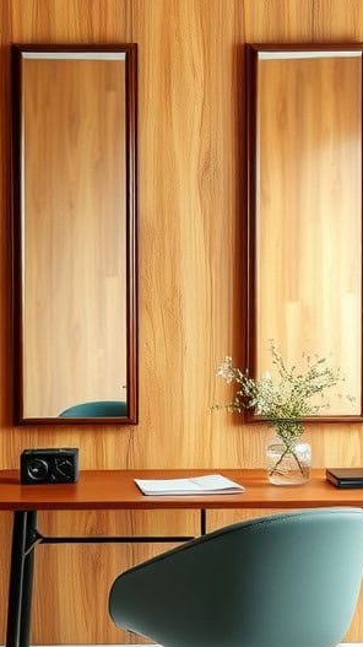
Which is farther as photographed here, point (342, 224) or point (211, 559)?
point (342, 224)

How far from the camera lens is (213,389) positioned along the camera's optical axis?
337 cm

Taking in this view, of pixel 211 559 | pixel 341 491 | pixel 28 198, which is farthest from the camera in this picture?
pixel 28 198

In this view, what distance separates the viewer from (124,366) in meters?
3.33

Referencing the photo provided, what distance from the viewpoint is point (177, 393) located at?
336cm

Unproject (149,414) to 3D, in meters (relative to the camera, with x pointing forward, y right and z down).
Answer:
(3.36, -0.10, 0.28)

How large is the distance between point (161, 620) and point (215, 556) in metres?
0.23

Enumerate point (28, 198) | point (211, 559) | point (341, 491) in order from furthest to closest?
point (28, 198), point (341, 491), point (211, 559)

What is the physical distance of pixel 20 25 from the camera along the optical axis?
3371 mm

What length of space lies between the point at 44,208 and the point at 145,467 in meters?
0.85

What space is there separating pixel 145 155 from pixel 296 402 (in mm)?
911

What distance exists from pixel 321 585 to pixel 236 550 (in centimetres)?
23

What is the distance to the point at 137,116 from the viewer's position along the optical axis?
11.0 ft

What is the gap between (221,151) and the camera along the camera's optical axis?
11.1 ft

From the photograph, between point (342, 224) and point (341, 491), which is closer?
point (341, 491)

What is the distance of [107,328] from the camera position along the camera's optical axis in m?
3.32

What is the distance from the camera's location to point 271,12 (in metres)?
3.40

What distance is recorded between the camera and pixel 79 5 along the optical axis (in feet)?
11.1

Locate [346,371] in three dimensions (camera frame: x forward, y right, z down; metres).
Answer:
(3.34, 0.51, 0.15)

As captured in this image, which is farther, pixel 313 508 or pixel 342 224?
pixel 342 224

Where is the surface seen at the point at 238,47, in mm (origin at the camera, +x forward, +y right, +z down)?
(3389, 175, -842)

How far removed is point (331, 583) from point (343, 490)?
17.4 inches

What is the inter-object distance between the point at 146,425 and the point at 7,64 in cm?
118
